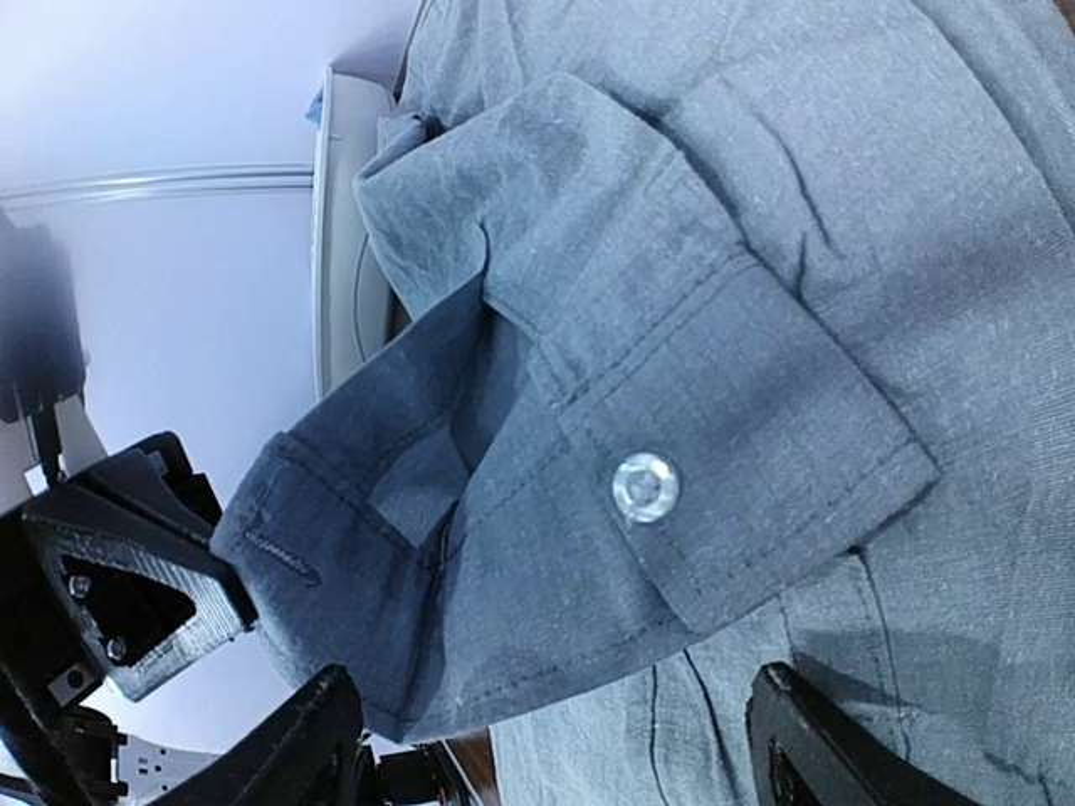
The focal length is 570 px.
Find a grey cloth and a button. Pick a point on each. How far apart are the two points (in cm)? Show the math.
Grey cloth: at (748, 242), depth: about 9.8 cm
Button: at (647, 482), depth: about 9.8 cm
Offset across the image: about 4.8 cm
Depth offset = 9.8 - 9.8 = 0.0 cm
Total distance = sqrt(offset across the image^2 + depth offset^2) = sqrt(4.8^2 + 0.0^2) = 4.8 cm
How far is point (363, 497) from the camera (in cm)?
13.7
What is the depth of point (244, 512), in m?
0.114
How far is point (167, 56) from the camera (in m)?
0.444
